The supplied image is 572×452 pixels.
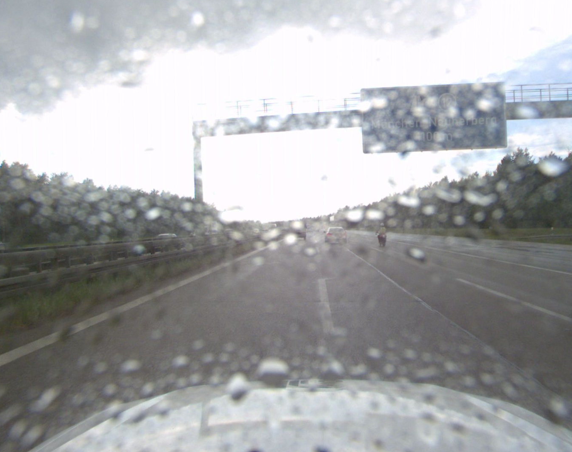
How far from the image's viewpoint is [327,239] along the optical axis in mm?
34048

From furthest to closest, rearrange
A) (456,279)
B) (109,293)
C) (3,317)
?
(456,279)
(109,293)
(3,317)

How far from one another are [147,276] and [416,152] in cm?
1595

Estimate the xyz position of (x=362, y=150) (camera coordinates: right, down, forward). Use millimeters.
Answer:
(4252, -4105, 22445)

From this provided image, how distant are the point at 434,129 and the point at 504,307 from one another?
53.8 feet

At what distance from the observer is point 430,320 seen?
6.51 meters

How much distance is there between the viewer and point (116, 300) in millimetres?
9300

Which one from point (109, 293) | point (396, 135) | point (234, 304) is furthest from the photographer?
point (396, 135)

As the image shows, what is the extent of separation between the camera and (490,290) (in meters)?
9.47

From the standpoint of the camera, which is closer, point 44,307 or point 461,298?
point 44,307

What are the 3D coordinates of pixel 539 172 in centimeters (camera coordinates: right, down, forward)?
(1332, -280, 2104)

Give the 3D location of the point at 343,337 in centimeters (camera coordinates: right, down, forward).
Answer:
(82, 153, 574)

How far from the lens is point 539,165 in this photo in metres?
20.9

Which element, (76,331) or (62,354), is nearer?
(62,354)

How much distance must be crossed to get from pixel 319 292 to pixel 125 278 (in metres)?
5.37

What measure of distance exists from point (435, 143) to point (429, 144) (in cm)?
36

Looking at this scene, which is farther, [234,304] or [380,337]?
[234,304]

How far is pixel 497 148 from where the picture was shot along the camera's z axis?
857 inches

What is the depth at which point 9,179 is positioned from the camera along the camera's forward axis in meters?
71.4

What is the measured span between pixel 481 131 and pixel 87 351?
2181 cm

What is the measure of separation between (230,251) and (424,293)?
50.5 ft

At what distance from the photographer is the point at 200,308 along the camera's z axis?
26.4ft

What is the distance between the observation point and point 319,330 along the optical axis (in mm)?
6207
